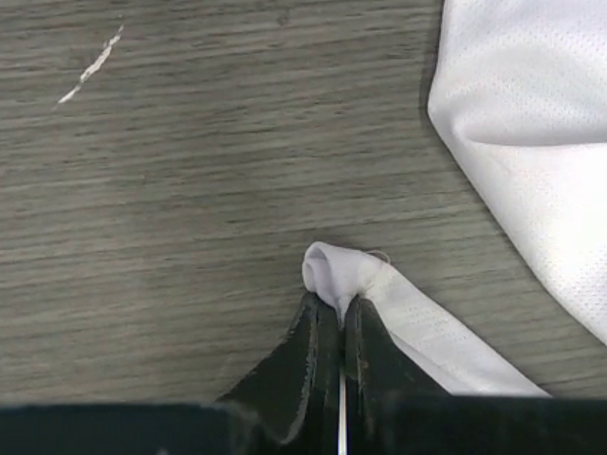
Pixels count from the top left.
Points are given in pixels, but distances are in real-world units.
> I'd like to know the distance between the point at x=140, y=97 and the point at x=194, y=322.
5.9 centimeters
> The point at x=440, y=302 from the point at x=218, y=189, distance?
6.5 centimeters
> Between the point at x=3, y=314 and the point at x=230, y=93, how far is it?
8.3 centimeters
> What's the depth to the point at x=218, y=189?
14.5 centimeters
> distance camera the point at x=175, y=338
15.5 centimeters
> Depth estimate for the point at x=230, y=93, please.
13.9 centimeters
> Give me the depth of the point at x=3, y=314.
15.4 centimeters
